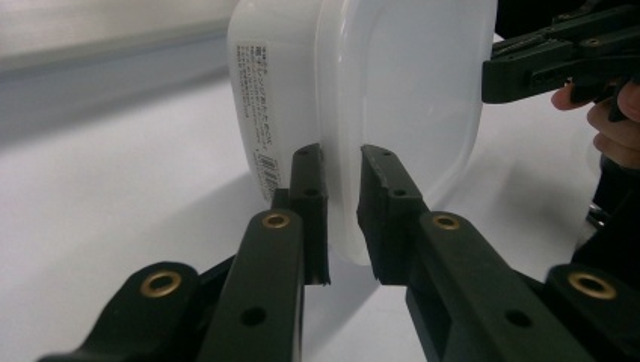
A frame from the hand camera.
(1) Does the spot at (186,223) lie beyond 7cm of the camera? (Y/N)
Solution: Y.
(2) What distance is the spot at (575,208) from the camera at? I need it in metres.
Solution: 0.277m.
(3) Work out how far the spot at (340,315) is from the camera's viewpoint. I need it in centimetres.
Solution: 15.9cm.
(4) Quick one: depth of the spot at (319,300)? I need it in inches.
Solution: 6.3in.
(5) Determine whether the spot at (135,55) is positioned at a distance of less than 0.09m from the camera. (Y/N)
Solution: N.
